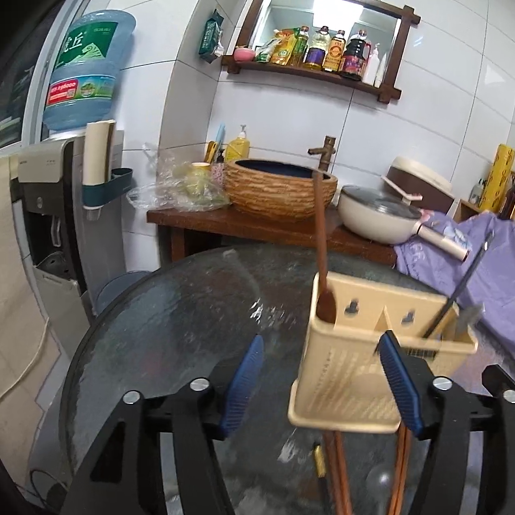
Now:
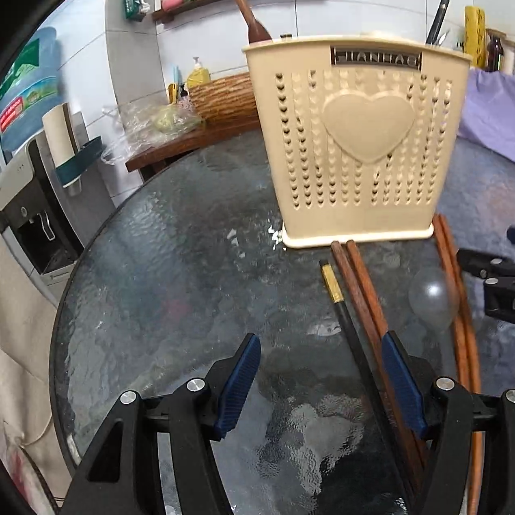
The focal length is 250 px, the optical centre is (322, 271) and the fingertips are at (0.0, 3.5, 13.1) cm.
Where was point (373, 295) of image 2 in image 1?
[344, 475]
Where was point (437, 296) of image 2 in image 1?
[385, 482]
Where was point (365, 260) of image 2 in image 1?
[345, 446]
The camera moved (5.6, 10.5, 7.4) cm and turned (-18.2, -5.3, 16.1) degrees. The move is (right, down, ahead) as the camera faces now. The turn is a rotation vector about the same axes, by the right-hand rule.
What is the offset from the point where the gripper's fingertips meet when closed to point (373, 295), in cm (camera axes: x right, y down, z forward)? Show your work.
Same point in image 1: (344, 475)
Lens distortion: too large to triangulate
Depth ≈ 16.0 cm
Right of the camera = (x - centre x) × depth / focal length = (373 - 322) × 16.0 / 250 = 3.3 cm
Down from the camera = (y - centre y) × depth / focal length = (295 - 271) × 16.0 / 250 = 1.5 cm
Offset = (right, down, depth) - fingertips = (3.3, 1.5, 16.0) - (0.0, 3.5, 13.1) = (3.3, -2.0, 2.9) cm
Between the fingers? no
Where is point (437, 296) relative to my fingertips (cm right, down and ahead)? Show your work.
Same point in image 1: (385, 482)
Lens distortion: too large to triangulate
Depth ≈ 14.9 cm
Right of the camera ≈ 7.4 cm
Down from the camera ≈ 1.6 cm
Offset = (right, down, depth) - fingertips = (7.4, 1.6, 14.9) - (0.0, 3.5, 13.1) = (7.4, -1.9, 1.8) cm
Between the fingers? no
